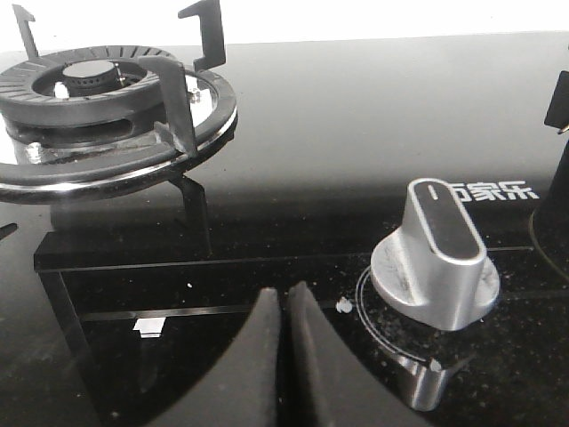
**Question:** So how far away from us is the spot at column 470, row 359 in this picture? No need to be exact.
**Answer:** It's about 6 inches away.

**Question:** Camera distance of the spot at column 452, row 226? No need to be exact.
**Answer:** The camera is 5 inches from the spot at column 452, row 226.

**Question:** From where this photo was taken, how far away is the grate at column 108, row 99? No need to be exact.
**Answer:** 10 inches or so.

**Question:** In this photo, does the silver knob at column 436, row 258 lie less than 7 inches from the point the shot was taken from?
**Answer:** Yes

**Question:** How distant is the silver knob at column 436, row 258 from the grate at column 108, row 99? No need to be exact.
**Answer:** About 8 inches, straight-line.

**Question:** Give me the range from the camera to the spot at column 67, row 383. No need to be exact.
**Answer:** It's roughly 6 inches from the lens.

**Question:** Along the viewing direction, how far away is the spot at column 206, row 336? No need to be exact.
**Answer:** About 6 inches.

